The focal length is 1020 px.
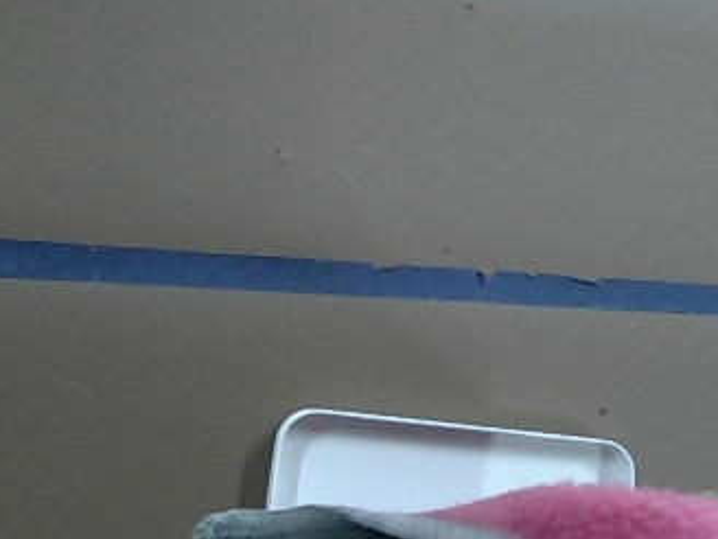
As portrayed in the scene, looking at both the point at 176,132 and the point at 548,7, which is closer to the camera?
the point at 176,132

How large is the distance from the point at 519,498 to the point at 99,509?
146 millimetres

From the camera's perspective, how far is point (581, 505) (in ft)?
0.529

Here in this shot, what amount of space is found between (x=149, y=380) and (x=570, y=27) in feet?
0.528

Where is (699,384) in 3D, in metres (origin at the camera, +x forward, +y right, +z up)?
(0.311, 0.107, -0.036)

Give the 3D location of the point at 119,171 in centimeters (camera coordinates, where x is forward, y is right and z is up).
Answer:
(27.7, -6.3, 2.6)

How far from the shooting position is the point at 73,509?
10.62 inches

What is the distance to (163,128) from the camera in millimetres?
280

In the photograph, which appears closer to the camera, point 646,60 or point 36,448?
point 36,448

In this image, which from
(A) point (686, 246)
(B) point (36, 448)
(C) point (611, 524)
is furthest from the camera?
(A) point (686, 246)

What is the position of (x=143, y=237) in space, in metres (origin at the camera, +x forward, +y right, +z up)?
(0.278, -0.057, 0.008)

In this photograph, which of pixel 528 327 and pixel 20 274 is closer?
pixel 20 274

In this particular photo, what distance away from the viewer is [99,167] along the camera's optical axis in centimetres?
27.6

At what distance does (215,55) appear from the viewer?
0.285 meters

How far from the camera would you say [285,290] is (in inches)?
11.22

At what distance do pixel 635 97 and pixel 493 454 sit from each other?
11.8 cm

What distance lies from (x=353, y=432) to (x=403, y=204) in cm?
6.7

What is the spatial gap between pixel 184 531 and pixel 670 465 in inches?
5.79

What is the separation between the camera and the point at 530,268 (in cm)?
30.1

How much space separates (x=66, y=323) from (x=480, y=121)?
0.129m

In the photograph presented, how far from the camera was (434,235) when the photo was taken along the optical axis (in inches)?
11.62

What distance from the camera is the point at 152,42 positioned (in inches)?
11.06

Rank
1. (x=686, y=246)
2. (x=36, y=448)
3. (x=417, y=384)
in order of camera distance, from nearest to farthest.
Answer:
1. (x=36, y=448)
2. (x=417, y=384)
3. (x=686, y=246)
